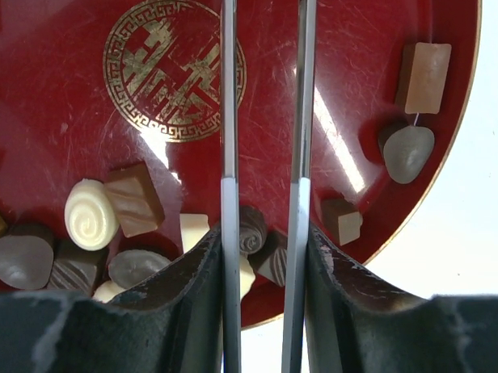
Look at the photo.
If you cut the picture in two and binned the half with the part of the red plate near (89, 96), which half, left or right, did you bin? Answer: left
Turning the image 90 degrees clockwise, in which half would the red plate near (89, 96) land, top or bottom? Answer: top
